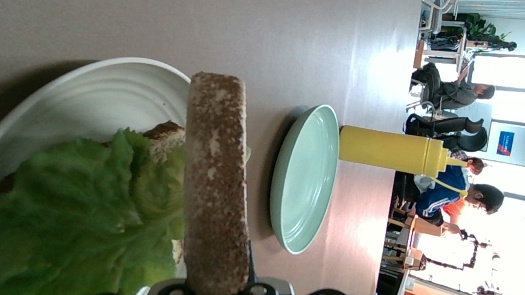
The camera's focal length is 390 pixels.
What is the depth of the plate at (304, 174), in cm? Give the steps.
Physical size ≈ 19.2 cm
Edges: (289, 251), (318, 106)
Size in the image = √((318 − 289)² + (251 − 106)²) = 148 px
Depth = focal length × physical size ÷ size in the image = 390 × 19.2 ÷ 148 = 50.6 cm
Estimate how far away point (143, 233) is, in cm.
22.6
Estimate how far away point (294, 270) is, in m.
0.592
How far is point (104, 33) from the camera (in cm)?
22.7
